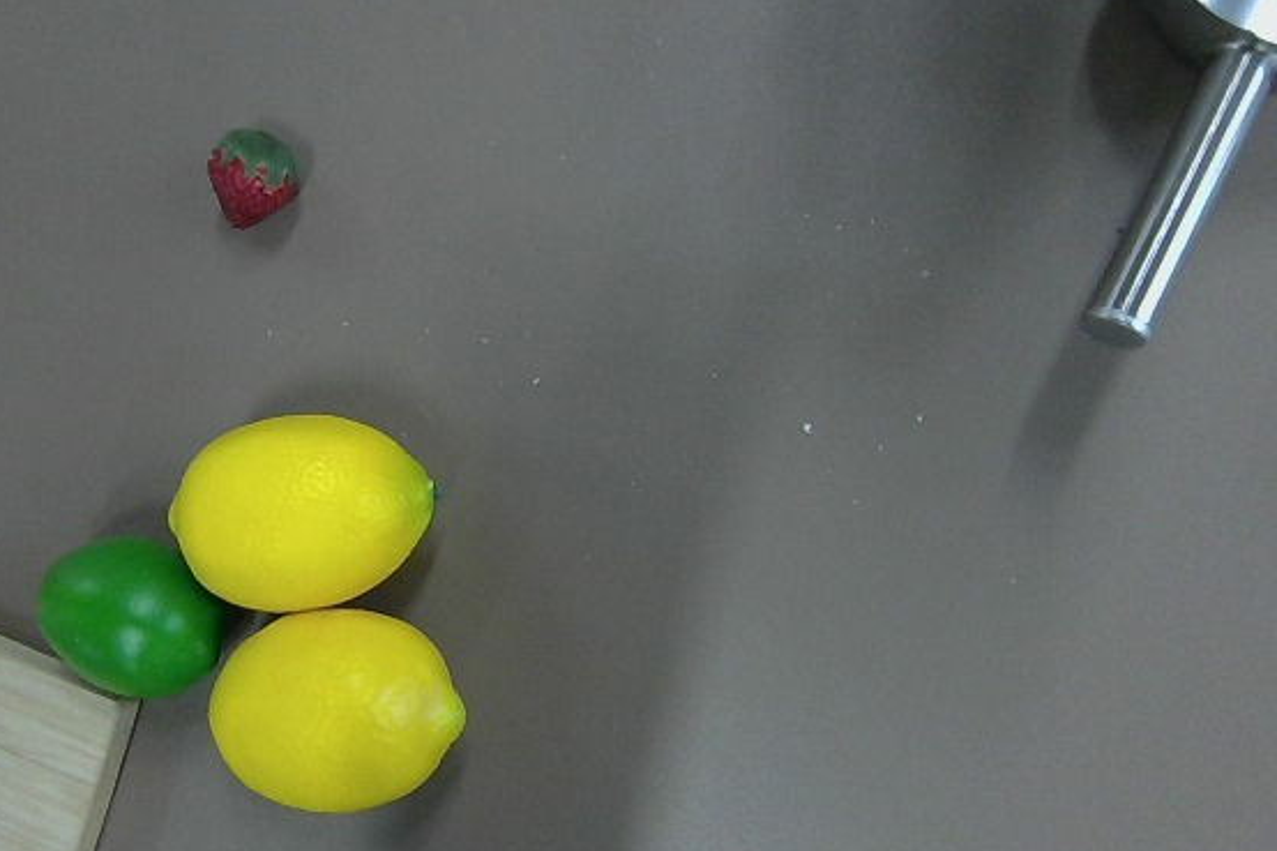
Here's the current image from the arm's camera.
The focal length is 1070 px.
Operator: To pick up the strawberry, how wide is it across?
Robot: ~29 mm
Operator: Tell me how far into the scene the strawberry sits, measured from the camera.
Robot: ~385 mm
